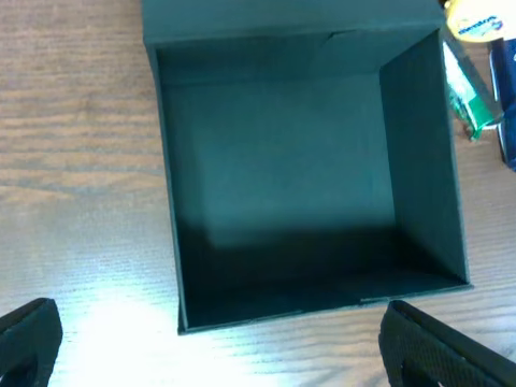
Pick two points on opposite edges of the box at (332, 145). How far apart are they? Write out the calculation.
Actual size ~ 21.3 cm
Endpoints: (166, 166), (451, 131)
Size in pixels = sqrt((451 - 166)**2 + (166 - 131)**2) = 287 px
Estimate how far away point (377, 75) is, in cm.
31.2
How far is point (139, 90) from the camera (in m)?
0.29
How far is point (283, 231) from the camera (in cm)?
30.4
